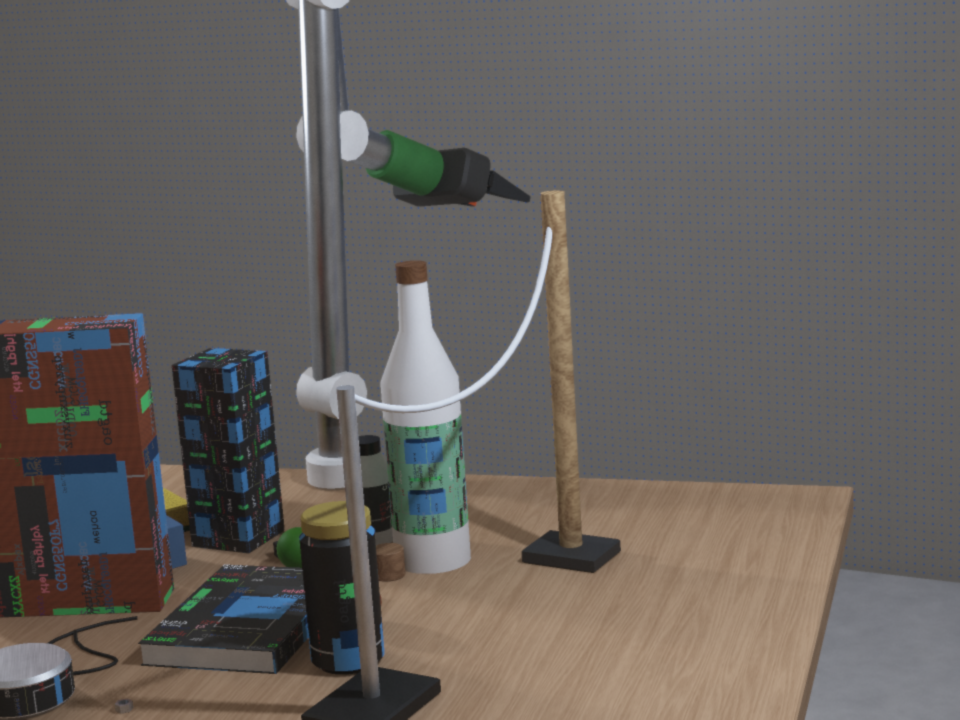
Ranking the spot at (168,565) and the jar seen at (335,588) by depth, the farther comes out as the spot at (168,565).
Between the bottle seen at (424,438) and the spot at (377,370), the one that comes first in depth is the bottle seen at (424,438).
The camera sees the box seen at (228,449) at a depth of 1.74 meters.
